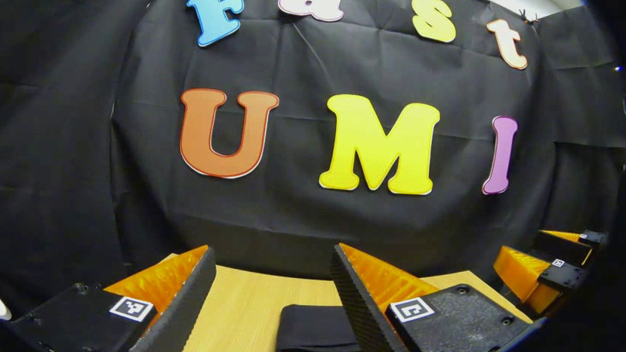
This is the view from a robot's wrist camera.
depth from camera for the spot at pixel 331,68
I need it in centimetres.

about 64.8 centimeters

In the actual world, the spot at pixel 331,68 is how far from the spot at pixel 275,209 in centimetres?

about 50.2 centimeters

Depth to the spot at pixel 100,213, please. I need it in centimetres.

about 61.0 centimeters

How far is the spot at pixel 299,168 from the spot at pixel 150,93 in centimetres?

about 57.8 centimeters

